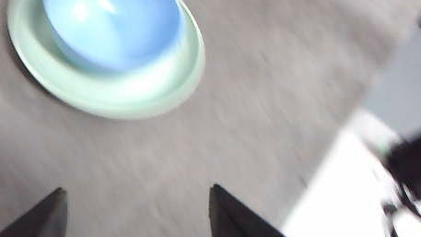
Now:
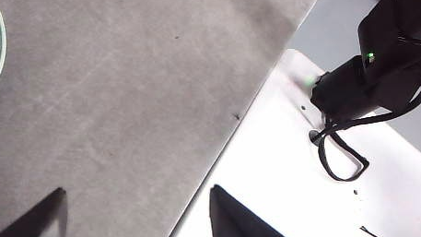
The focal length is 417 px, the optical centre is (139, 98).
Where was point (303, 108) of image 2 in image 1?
[376, 177]
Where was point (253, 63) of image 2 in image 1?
[321, 127]
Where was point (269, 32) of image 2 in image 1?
[339, 96]
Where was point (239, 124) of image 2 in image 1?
[306, 193]
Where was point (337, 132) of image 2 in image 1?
[413, 204]
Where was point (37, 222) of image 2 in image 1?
on the gripper
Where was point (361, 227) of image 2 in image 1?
out of view
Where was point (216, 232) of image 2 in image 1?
on the gripper
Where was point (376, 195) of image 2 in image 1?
out of view
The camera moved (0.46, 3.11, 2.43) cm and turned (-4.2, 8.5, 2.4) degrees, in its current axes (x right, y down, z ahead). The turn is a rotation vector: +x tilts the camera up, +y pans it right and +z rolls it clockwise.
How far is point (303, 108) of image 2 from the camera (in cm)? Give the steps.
Match in image 1: (376, 177)
Lens distortion: small
Corrected for the turn = (376, 177) rotated by (4.2, -8.5, -2.4) degrees = (300, 133)
Shift in y = 133 - 108 = 25 px
Pixels from centre = 133 - 98 = 35 px
Depth = (focal length * move down - pixels from centre * move ahead) / shift = (417 * 3.11 - 35 * 2.43) / 25 = (1296.87 - 85.05) / 25 = 1211.82 / 25 = 48.5 cm
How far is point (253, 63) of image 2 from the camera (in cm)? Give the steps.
Match in image 1: (321, 127)
Lens distortion: small
Corrected for the turn = (321, 127) rotated by (4.2, -8.5, -2.4) degrees = (251, 90)
Shift in y = 90 - 63 = 27 px
Pixels from centre = 90 - 98 = -8 px
Depth = (focal length * move down - pixels from centre * move ahead) / shift = (417 * 3.11 - (-8) * 2.43) / 27 = (1296.87 - (-19.44)) / 27 = 1316.31 / 27 = 48.8 cm
